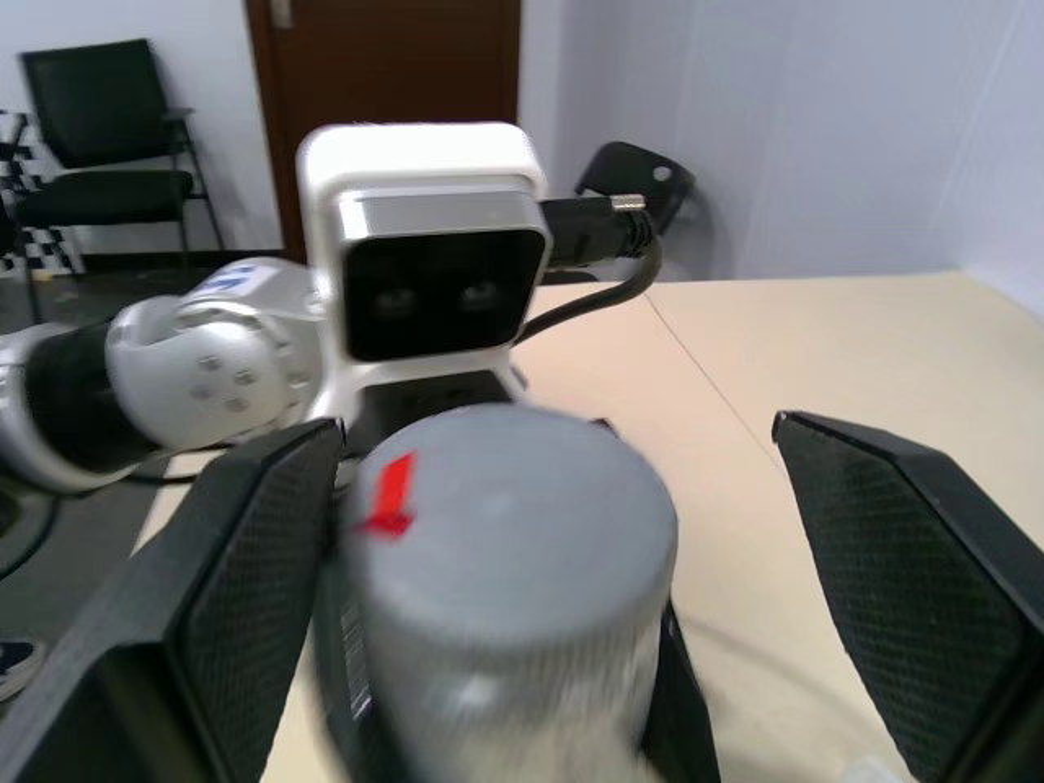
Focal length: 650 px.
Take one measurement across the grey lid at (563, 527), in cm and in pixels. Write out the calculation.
Real span ≈ 3.5 cm
Endpoints: (410, 527), (676, 527)
Span in the image = 676 − 410 = 266 px
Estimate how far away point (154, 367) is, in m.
0.216
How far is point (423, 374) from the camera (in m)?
0.155
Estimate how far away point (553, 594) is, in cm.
7.2
